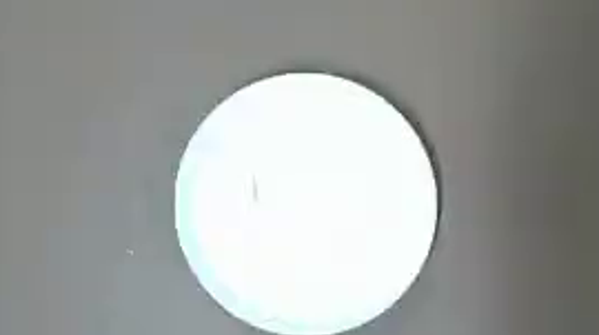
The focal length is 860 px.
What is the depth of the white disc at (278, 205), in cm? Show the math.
True size ≈ 18.4 cm
Opposite edges: (176, 205), (435, 205)
Size in the image = 435 - 176 = 259 px
Distance from the camera = focal length * true size / size in the image = 860 * 18.4 / 259 = 61.1 cm
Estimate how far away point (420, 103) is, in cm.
61.6
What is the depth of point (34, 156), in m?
0.62
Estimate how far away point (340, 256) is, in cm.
62.0
